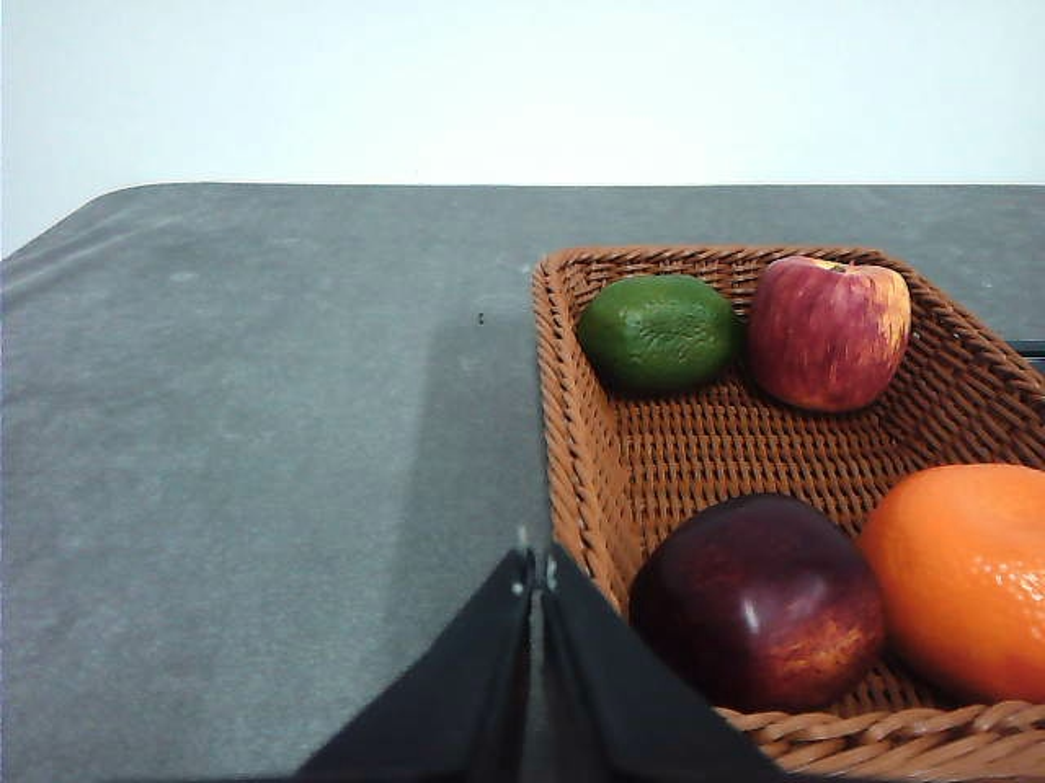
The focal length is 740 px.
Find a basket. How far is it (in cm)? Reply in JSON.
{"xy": [637, 465], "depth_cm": 32.6}
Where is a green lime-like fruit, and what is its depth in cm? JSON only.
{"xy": [655, 333], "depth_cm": 34.5}
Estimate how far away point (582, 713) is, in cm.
8.1
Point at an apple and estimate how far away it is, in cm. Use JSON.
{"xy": [756, 599], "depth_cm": 19.2}
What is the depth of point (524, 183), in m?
0.723
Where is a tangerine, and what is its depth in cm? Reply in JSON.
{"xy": [952, 542], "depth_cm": 21.2}
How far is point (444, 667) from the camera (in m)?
0.087
